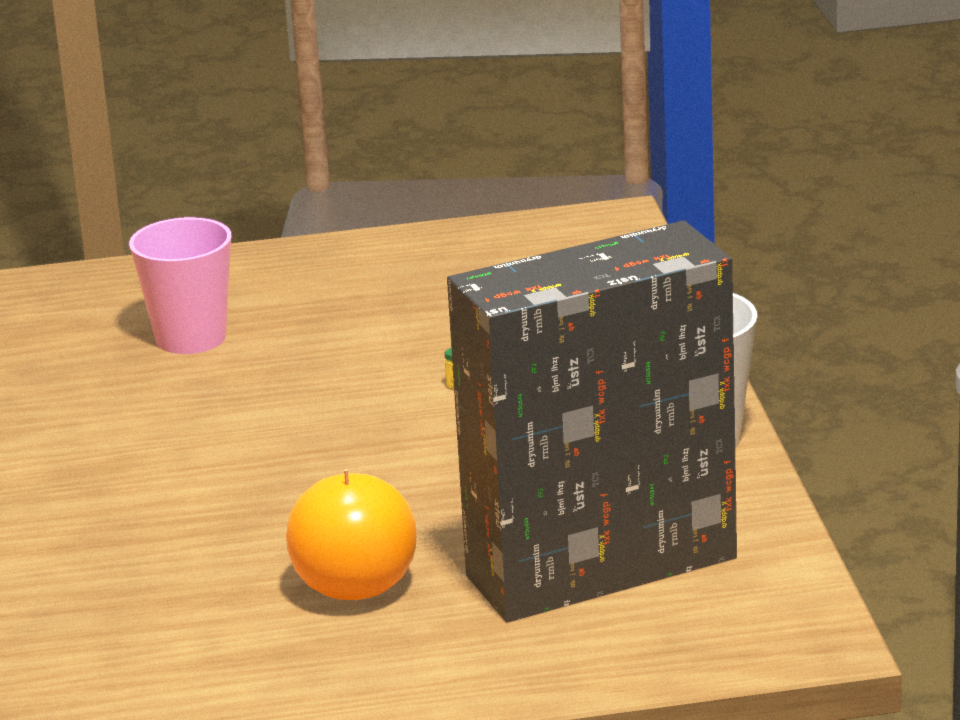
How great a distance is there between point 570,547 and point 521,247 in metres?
0.536

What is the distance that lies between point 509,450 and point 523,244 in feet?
1.860

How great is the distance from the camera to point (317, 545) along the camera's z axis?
6.152 feet

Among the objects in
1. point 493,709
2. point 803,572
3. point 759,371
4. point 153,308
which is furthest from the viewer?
point 759,371

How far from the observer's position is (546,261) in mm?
1846

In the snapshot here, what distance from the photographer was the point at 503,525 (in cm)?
184.9

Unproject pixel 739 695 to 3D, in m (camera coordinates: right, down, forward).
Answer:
(0.155, 0.201, 1.799)

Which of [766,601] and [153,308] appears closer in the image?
[766,601]

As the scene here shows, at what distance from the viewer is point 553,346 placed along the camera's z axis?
5.940 feet

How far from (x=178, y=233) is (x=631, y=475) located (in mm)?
526

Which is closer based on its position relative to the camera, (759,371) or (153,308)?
(153,308)

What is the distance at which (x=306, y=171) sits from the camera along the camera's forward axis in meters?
3.571

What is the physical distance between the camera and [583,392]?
1.833 m

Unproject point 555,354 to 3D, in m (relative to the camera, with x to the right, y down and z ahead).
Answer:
(0.046, -0.003, 1.813)

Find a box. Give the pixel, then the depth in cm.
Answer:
(595, 417), 184.4 cm

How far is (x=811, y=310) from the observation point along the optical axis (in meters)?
4.252

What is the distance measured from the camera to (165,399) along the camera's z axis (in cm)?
217.4

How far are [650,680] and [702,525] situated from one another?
0.448 feet
